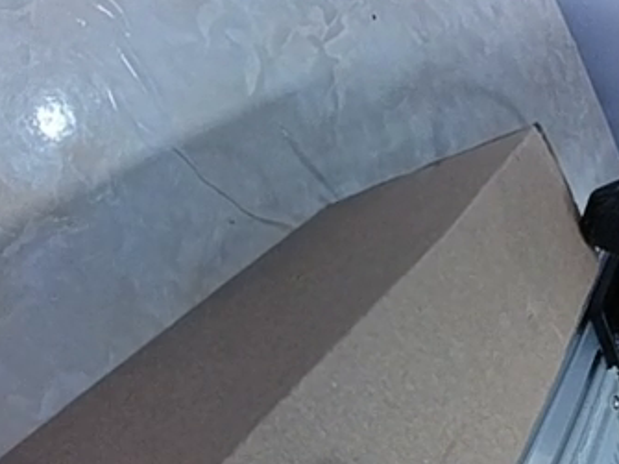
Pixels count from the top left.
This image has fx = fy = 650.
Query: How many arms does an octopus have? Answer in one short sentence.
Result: An octopus has eight arms.
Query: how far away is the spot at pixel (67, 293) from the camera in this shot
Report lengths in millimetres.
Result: approximately 167 mm
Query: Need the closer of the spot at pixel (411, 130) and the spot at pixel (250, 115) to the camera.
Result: the spot at pixel (250, 115)
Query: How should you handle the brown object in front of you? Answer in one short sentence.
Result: Grip it gently but firmly so that you don't crush or bend the cardboard.
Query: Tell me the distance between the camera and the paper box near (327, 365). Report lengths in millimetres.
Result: approximately 103 mm
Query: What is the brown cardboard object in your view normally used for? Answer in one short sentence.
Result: Cardboard like this is normally used for packing, storing or shipping things.
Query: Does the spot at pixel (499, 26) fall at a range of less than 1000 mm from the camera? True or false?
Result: true
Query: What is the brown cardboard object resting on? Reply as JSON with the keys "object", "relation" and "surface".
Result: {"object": "brown cardboard object", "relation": "on", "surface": "shiny grey patterned surface"}
